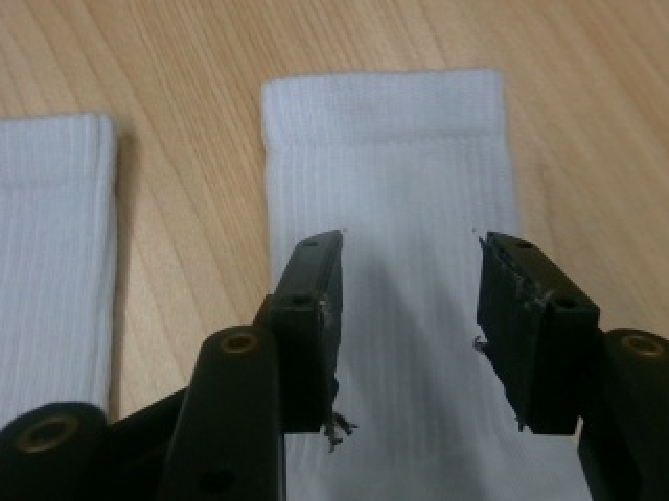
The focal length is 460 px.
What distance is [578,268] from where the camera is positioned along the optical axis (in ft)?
0.41

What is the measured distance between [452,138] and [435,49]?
0.03m

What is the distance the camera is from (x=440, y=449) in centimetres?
11.7

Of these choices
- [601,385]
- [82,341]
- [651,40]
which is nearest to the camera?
[601,385]

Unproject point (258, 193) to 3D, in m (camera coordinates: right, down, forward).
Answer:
(-0.022, -0.017, 0.132)

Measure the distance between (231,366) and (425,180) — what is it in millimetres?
86

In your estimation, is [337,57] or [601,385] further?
[337,57]

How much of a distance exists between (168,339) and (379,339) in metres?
0.06

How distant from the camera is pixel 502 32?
5.61 inches

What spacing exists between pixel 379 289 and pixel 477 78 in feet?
0.24

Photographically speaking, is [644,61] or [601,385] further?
[644,61]

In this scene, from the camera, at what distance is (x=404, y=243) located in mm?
128

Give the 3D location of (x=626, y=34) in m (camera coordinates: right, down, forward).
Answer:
(0.096, -0.071, 0.142)

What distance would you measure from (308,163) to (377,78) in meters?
0.04

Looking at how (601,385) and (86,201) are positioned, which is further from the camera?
(86,201)

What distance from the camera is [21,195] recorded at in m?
0.13

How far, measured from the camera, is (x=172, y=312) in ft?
0.41

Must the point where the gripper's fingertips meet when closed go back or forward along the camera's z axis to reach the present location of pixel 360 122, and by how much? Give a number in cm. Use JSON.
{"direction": "forward", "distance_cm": 2.4}

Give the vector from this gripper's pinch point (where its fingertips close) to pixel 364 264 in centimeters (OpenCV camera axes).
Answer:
(-0.8, -0.3, 1.6)

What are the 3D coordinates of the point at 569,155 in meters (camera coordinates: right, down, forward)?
(0.072, -0.029, 0.133)

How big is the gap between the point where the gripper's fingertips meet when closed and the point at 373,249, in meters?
0.02

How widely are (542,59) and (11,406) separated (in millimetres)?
179

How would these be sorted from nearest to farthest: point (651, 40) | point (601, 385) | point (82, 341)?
1. point (601, 385)
2. point (82, 341)
3. point (651, 40)

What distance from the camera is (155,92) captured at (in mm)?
139

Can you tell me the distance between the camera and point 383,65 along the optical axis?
5.53 inches

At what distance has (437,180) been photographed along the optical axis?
0.13 m

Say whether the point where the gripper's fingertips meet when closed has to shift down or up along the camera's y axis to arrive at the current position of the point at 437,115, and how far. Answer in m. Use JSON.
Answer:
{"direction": "up", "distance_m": 0.047}
